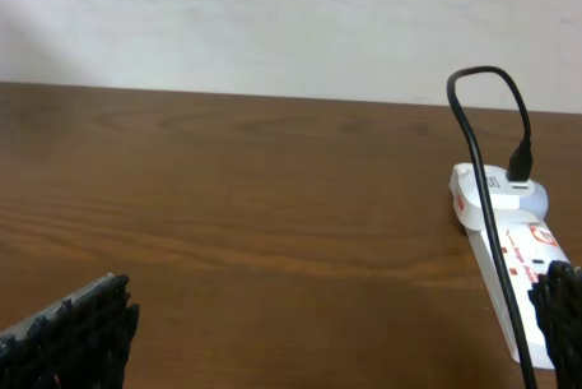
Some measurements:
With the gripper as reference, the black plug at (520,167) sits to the right.
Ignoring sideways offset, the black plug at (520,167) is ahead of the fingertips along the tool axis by 23.3 centimeters.
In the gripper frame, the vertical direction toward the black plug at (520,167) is down.
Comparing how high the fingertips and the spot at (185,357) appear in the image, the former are higher.
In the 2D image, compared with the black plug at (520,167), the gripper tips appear lower.
